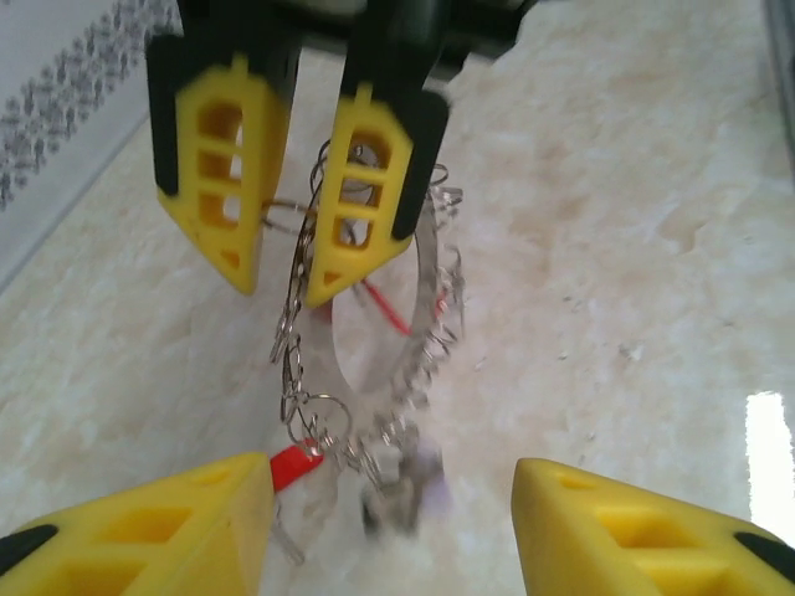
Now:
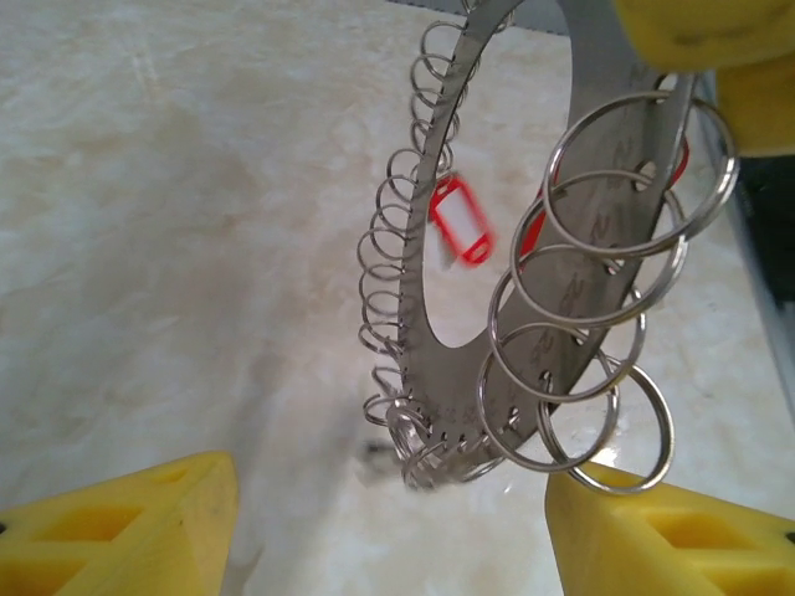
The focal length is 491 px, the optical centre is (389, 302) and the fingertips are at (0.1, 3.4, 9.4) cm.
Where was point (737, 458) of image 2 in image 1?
[750, 376]
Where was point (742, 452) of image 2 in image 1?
[757, 371]
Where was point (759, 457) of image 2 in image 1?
[775, 374]
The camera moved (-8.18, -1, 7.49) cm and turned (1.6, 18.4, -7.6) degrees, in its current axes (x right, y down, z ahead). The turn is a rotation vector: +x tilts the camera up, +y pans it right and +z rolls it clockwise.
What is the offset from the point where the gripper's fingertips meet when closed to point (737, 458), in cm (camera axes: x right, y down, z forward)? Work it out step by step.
Match in image 1: (750, 376)
Lens distortion: small
Corrected for the turn = (750, 376) rotated by (-1.6, -18.4, 7.6) degrees = (538, 409)
Parallax in x = 538 - 737 = -199 px
Pixels from centre = 538 - 389 = 149 px
Depth = (focal length * move right - pixels from centre * move ahead) / parallax = (491 * (-8.18) - 149 * 7.49) / (-199) = (-4016.38 - 1116.01) / (-199) = -5132.39 / (-199) = 25.8 cm
Right of the camera: about 18.6 cm
Down from the camera: about 8.4 cm
From the fingertips = (right, down, depth) - fingertips = (18.6, 8.4, 25.8) - (0.1, 3.4, 9.4) = (18.5, 5.0, 16.4) cm
Would closing now pinch that exact spot? no
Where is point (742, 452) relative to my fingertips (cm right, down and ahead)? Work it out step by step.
Match in image 1: (757, 371)
Lens distortion: small
Corrected for the turn = (757, 371) rotated by (-1.6, -18.4, 7.6) degrees = (544, 405)
Parallax in x = 544 - 742 = -198 px
Pixels from centre = 544 - 389 = 155 px
Depth = (focal length * move right - pixels from centre * move ahead) / parallax = (491 * (-8.18) - 155 * 7.49) / (-198) = (-4016.38 - 1160.95) / (-198) = -5177.33 / (-198) = 26.1 cm
Right of the camera: about 19.1 cm
Down from the camera: about 8.2 cm
From the fingertips = (right, down, depth) - fingertips = (19.1, 8.2, 26.1) - (0.1, 3.4, 9.4) = (19.0, 4.8, 16.7) cm
Would closing now pinch that exact spot? no
